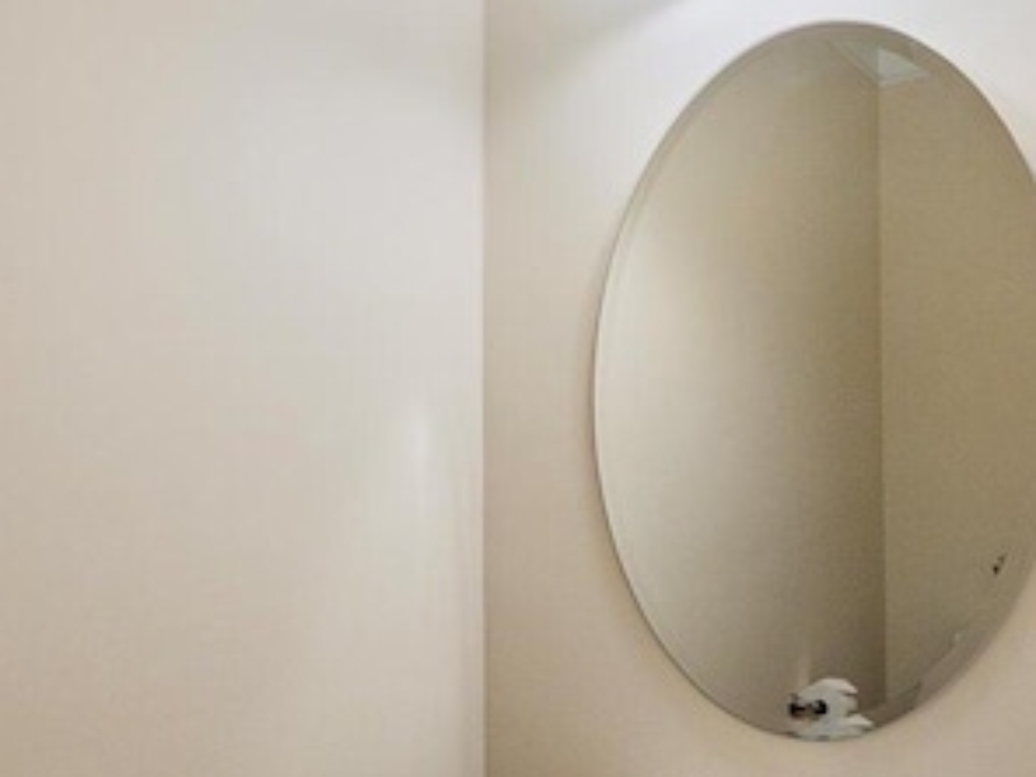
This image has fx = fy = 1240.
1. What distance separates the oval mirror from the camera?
144 cm
